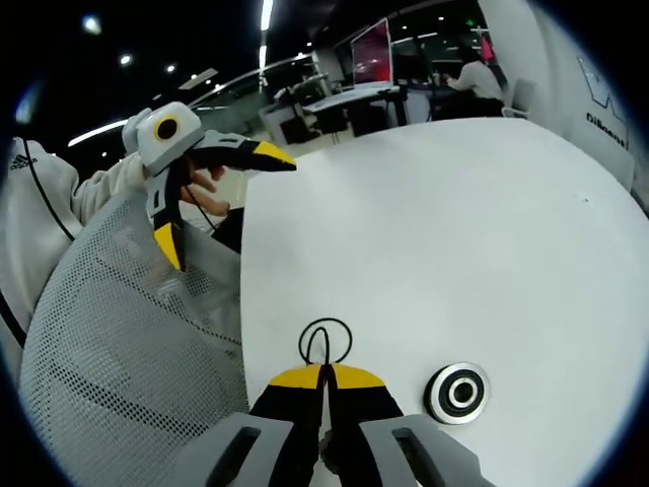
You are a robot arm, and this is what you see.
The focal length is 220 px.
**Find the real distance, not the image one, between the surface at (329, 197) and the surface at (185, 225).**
The straight-line distance between the surface at (329, 197) and the surface at (185, 225) is 206 mm.

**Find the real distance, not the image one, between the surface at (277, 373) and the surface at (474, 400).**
The straight-line distance between the surface at (277, 373) and the surface at (474, 400) is 144 mm.

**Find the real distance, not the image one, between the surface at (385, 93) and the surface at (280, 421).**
The straight-line distance between the surface at (385, 93) and the surface at (280, 421) is 656 mm.

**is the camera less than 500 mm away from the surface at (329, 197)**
Yes

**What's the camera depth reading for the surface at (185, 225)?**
The surface at (185, 225) has a depth from the camera of 225 mm.

